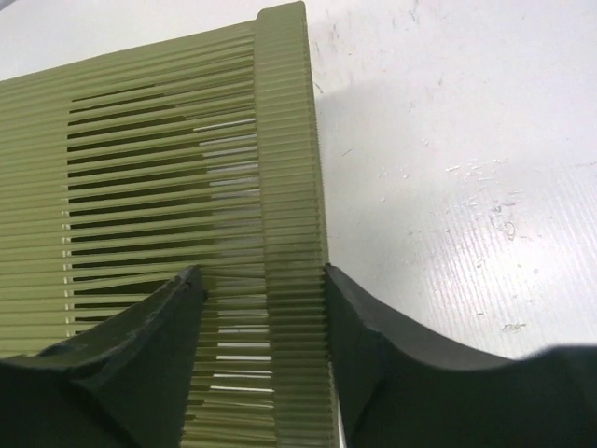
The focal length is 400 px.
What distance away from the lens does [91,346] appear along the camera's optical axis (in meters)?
0.07

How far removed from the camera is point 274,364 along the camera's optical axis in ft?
0.45

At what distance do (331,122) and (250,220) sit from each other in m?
0.26

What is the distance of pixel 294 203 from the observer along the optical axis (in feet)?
0.47

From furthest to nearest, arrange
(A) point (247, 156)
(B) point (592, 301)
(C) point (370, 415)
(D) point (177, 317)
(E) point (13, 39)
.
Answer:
(E) point (13, 39), (B) point (592, 301), (A) point (247, 156), (D) point (177, 317), (C) point (370, 415)

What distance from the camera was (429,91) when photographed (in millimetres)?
356

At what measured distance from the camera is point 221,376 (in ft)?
0.46

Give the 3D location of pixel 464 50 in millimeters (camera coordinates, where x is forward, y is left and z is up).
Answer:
(352, -139, 146)

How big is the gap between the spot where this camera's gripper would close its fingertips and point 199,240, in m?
0.03

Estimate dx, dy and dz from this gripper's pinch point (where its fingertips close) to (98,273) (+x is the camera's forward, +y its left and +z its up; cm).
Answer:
(0.2, 6.4, -0.1)

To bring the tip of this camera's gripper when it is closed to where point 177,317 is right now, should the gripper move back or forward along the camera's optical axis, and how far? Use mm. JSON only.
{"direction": "back", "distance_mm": 39}

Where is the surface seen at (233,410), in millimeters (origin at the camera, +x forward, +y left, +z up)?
(138, 22, -64)

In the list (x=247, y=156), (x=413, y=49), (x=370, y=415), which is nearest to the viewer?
(x=370, y=415)

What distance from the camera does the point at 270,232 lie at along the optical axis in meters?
0.14

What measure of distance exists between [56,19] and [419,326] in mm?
591

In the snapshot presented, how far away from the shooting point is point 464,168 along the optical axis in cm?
34.3

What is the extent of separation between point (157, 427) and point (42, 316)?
0.314 feet

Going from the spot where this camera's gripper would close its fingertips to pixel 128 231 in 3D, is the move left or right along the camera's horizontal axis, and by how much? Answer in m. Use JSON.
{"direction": "left", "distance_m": 0.052}

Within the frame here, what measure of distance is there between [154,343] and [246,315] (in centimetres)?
5.6

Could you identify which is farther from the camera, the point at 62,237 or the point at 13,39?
the point at 13,39

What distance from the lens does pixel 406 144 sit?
0.36 m

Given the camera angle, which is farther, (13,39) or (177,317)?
(13,39)

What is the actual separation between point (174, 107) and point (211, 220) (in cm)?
4.9

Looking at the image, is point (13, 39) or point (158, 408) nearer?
point (158, 408)

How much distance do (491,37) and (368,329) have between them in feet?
1.13

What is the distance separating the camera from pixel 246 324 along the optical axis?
140mm

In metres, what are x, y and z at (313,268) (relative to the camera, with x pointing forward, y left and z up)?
(0.140, -0.005, -0.015)
